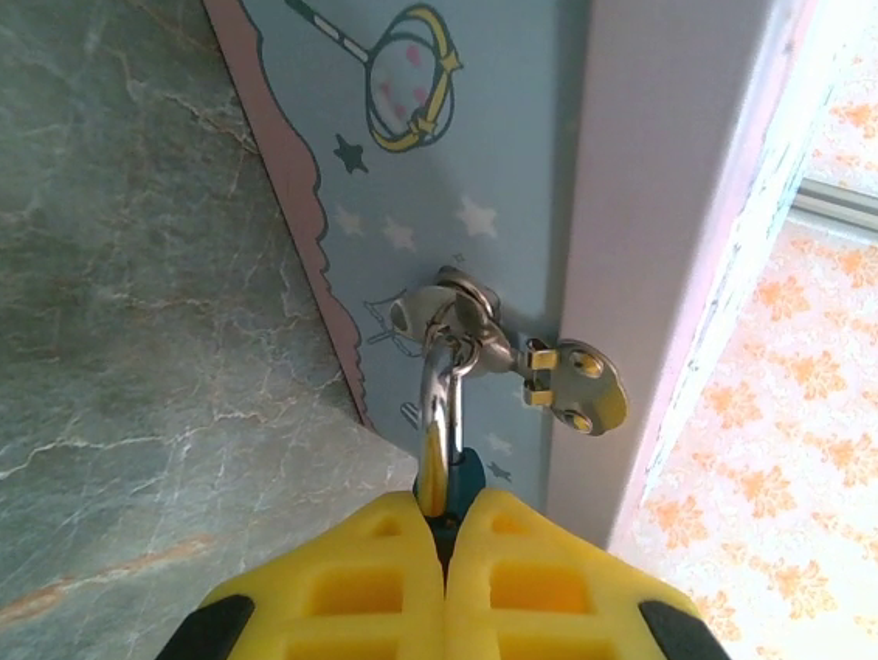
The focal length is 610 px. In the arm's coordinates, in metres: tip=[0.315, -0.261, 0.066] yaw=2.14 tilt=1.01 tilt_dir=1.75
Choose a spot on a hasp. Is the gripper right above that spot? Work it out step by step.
Hasp: pixel (576, 385)
Where the gripper would land: (207, 379)
Gap right in the image: about 0.022 m
Gap up in the image: about 0.019 m
Image right, in the arm's axes = (cos(yaw), sin(yaw)) = (cos(2.14), sin(2.14)) = (-0.539, 0.842)
Image up, in the arm's axes = (-sin(yaw), cos(yaw)) = (-0.842, -0.539)
Move = gap right * image right + gap up * image up = 0.022 * (-0.539, 0.842) + 0.019 * (-0.842, -0.539) = (-0.028, 0.008) m
Target = tip + move = (0.315, -0.261) + (-0.028, 0.008) = (0.287, -0.253) m
Length of the move = sqrt((-0.028)^2 + 0.008^2) = 0.029 m
Lined up (within 0.02 m)? 0.029 >= 0.02, so no
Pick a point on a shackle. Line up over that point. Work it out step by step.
Shackle: pixel (439, 399)
Where the gripper would land: (207, 379)
Gap right in the image: about 0.008 m
Gap up in the image: about 0.021 m (measured parallel to the ground, though from here the point appears below the landing spot)
Image right, in the arm's axes = (cos(yaw), sin(yaw)) = (cos(2.14), sin(2.14)) = (-0.539, 0.842)
Image up, in the arm's axes = (-sin(yaw), cos(yaw)) = (-0.842, -0.539)
Move = gap right * image right + gap up * image up = 0.008 * (-0.539, 0.842) + 0.021 * (-0.842, -0.539) = (-0.022, -0.005) m
Target = tip + move = (0.315, -0.261) + (-0.022, -0.005) = (0.293, -0.266) m
Length of the move = sqrt((-0.022)^2 + (-0.005)^2) = 0.023 m
Lined up already (within 0.02 m)? 0.023 >= 0.02, so no
